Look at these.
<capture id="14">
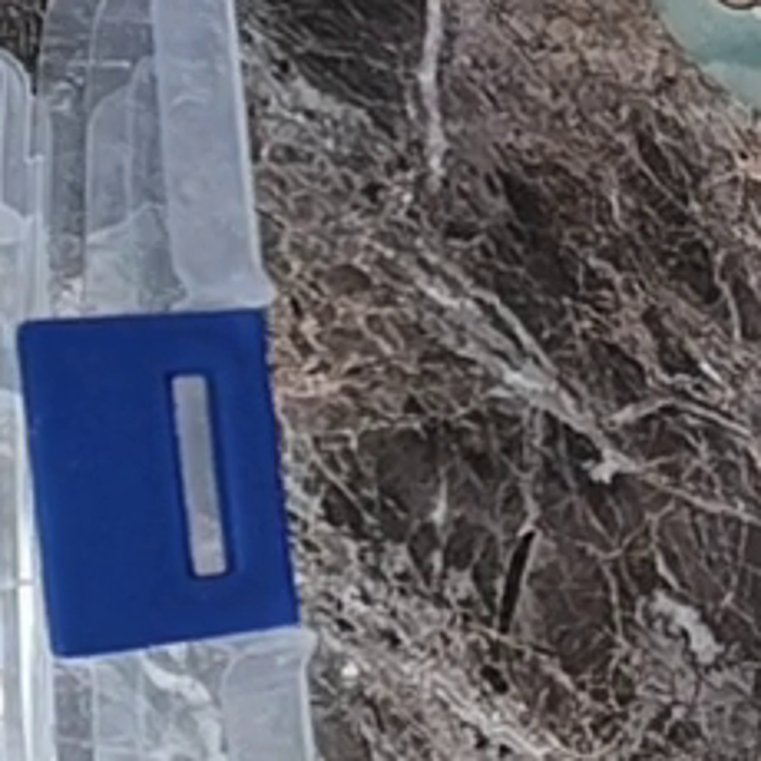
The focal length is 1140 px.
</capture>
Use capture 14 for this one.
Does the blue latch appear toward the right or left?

left

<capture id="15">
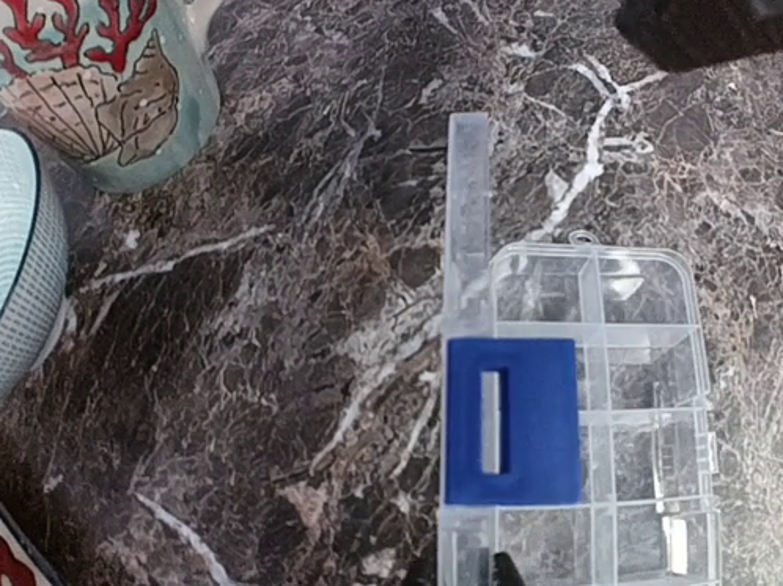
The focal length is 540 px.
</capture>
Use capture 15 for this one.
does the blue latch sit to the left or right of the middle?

right

